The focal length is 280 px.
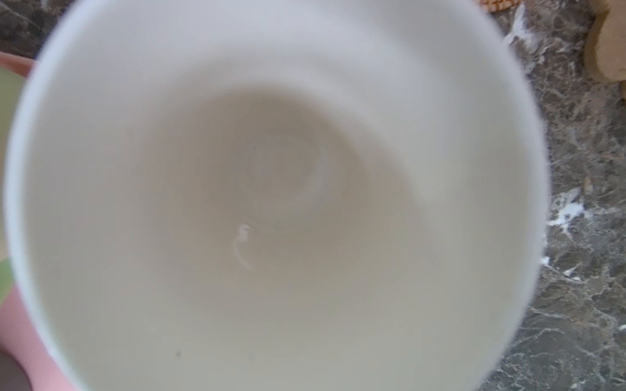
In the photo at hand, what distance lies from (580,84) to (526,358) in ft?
0.608

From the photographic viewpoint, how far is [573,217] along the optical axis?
0.211 metres

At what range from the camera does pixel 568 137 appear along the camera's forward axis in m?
0.199

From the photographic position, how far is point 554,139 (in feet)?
0.649

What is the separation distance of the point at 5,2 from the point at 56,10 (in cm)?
2.5

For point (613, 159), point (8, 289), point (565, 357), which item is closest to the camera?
point (8, 289)

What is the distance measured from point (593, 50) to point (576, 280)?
0.145m

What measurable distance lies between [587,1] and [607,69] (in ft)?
0.131

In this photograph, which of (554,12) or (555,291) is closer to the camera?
(554,12)

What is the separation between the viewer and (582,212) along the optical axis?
0.211 metres

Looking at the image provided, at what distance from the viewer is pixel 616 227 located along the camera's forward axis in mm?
218

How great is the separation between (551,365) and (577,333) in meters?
0.030

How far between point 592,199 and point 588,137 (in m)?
0.041

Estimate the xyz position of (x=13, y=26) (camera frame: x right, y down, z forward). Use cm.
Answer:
(-15.9, -8.3, 13.4)

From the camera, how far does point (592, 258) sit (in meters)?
0.220

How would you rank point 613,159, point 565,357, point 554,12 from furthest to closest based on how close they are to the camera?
point 565,357
point 613,159
point 554,12

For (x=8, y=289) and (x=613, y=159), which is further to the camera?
(x=613, y=159)

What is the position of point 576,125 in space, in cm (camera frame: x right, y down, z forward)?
(16.9, -4.2, 19.9)

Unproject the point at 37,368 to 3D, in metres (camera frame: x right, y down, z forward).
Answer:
(-0.181, 0.106, 0.165)

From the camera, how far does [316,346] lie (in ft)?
0.232

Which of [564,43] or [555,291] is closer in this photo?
[564,43]

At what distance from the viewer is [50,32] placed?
13.7cm

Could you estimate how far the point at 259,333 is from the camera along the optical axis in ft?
0.239
